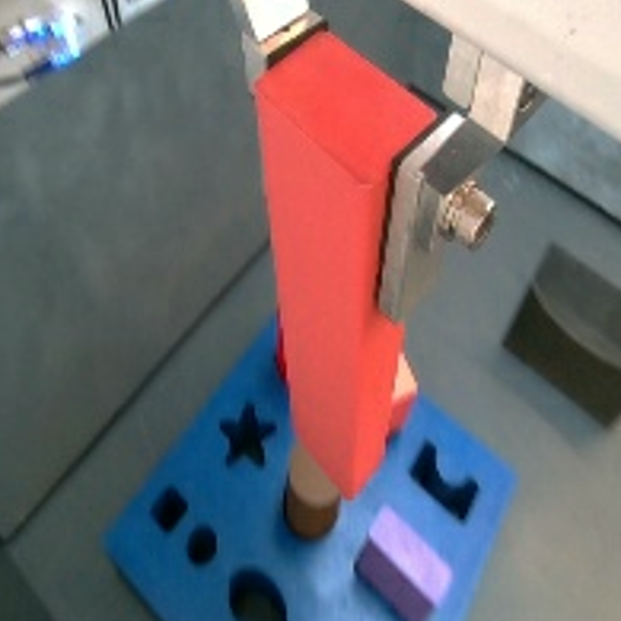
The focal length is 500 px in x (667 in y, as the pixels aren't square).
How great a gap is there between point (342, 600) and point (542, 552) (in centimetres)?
19.2

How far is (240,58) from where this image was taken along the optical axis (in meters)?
0.53

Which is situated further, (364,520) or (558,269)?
(558,269)

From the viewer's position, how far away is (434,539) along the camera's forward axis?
368 millimetres

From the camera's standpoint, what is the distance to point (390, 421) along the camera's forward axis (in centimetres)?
38.1

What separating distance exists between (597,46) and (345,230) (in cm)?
6.5

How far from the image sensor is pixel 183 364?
481 millimetres

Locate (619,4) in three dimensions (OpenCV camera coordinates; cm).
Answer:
(4.0, -3.0, 6.5)

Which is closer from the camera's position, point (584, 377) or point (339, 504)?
point (339, 504)

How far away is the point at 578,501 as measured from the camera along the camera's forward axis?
443 millimetres

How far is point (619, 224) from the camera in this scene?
61.9 cm

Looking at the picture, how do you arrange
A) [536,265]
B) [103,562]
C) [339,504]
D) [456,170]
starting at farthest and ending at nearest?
[536,265], [103,562], [339,504], [456,170]

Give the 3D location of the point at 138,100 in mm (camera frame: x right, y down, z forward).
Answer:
(-158, -145, 461)

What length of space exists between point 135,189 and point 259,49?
36.2 centimetres

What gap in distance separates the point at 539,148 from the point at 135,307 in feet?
1.70

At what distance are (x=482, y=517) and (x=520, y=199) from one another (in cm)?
36.0

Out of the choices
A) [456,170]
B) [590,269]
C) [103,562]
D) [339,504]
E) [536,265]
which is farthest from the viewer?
[536,265]

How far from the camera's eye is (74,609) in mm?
373

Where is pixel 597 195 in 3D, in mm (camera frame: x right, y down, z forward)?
(357, -107, 619)

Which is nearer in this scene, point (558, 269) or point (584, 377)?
point (584, 377)

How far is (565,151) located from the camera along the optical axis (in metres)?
0.63

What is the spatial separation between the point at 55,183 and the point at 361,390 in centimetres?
35.1

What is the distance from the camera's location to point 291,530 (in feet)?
1.19
